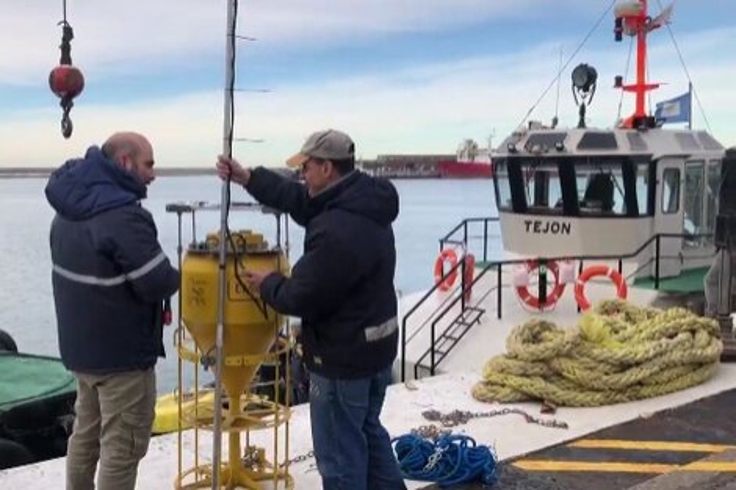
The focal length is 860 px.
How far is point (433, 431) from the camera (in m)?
5.561
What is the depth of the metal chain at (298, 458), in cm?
510.5
